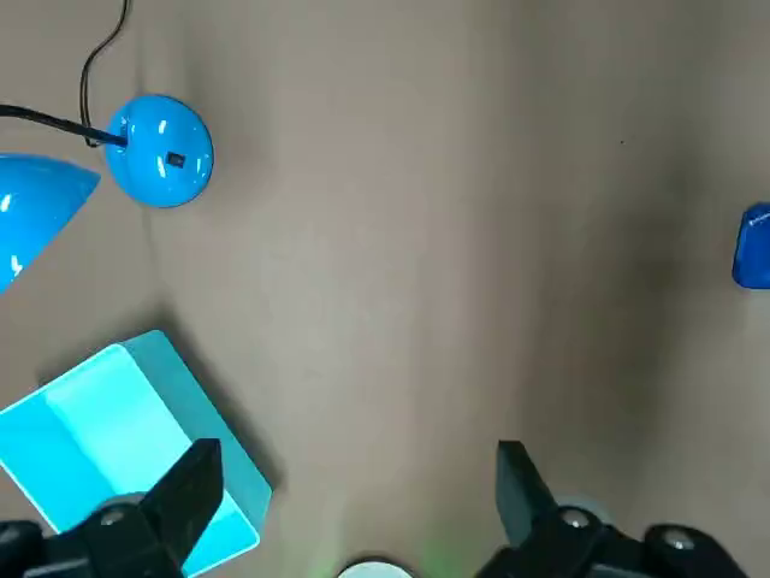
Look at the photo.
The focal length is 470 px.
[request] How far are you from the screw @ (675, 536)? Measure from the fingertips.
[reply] 9.2 cm
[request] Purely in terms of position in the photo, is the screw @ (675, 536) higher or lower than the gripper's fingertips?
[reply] lower
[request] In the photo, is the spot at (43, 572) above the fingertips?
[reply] no
